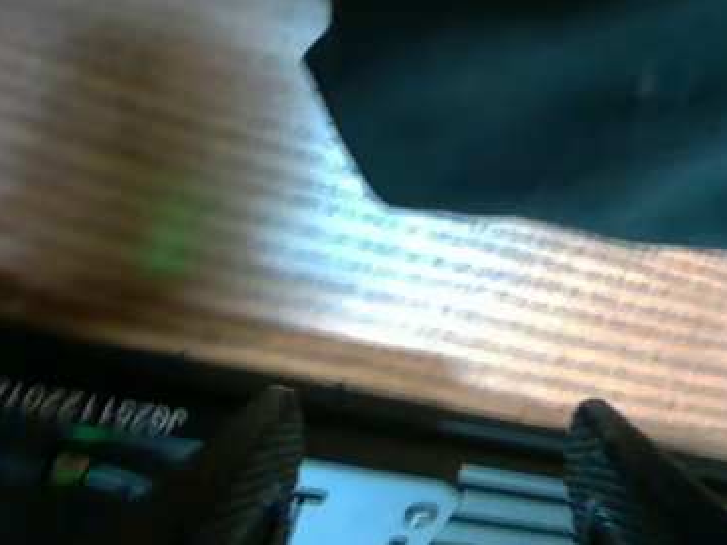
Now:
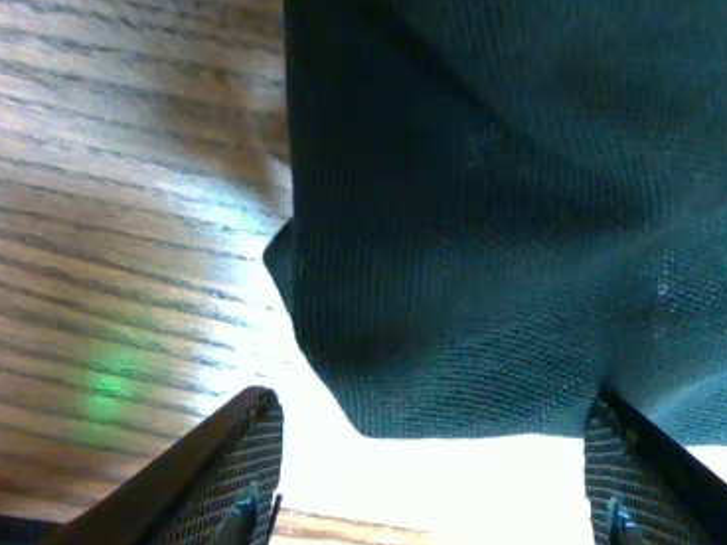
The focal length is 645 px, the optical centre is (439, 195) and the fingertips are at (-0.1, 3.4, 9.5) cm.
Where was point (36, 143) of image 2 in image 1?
out of view
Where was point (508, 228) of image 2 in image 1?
[509, 11]
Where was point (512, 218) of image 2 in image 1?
[513, 3]
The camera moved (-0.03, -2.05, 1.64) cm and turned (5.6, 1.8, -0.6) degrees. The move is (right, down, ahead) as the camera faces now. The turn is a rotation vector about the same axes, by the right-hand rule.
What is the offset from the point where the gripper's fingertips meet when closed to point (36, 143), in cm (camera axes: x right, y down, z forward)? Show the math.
Same point in image 1: out of view, so can't triangulate
Estimated depth ≈ 9.8 cm
Right of the camera = (x - centre x) · depth / focal length = (36 - 439) · 9.8 / 645 = -6.1 cm
Down from the camera = (y - centre y) · depth / focal length = (143 - 195) · 9.8 / 645 = -0.8 cm
Offset = (right, down, depth) - fingertips = (-6.1, -0.8, 9.8) - (-0.1, 3.4, 9.5) = (-6.0, -4.2, 0.3) cm
Is that point where the fingertips would close? no
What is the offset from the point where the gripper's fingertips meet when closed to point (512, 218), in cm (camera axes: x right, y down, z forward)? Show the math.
Same point in image 1: (513, 3)
Lens distortion: small
Without the rotation = (513, 3) rotated by (-5.6, -1.8, 0.6) degrees = (493, 71)
Disparity in y = 71 - 218 = -147 px
Pixels from centre = 71 - 195 = -124 px
Depth = (focal length · move down - pixels from centre · move ahead) / disparity = (645 · (-2.05) - (-124) · 1.64) / (-147) = (-1322.25 - (-203.36)) / (-147) = -1118.89 / (-147) = 7.6 cm
Right of the camera = (x - centre x) · depth / focal length = (512 - 439) · 7.6 / 645 = 0.9 cm
Down from the camera = (y - centre y) · depth / focal length = (218 - 195) · 7.6 / 645 = 0.3 cm
Offset = (right, down, depth) - fingertips = (0.9, 0.3, 7.6) - (-0.1, 3.4, 9.5) = (1.0, -3.1, -1.9) cm
Is that point where the fingertips would close? no
